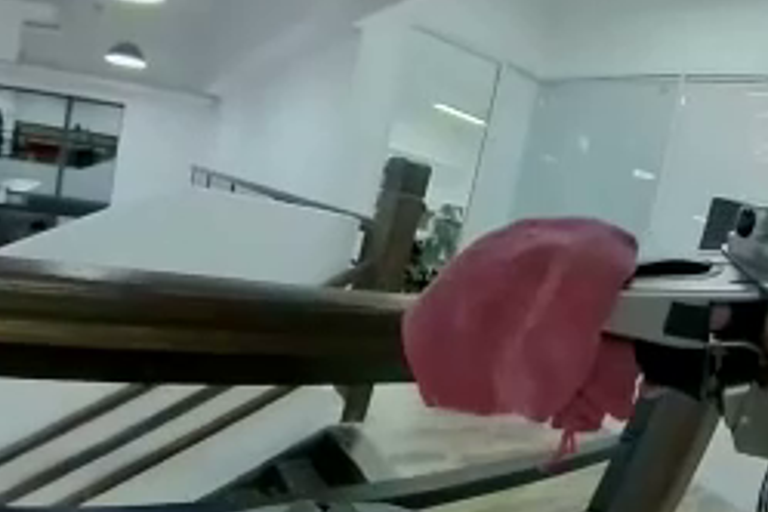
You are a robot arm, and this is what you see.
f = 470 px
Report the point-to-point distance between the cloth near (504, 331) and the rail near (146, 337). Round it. Roughly 10 in
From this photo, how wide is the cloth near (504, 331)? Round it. Roughly 4 in
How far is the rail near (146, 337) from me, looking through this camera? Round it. Roughly 13 in
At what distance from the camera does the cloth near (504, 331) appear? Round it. Roughly 9 in
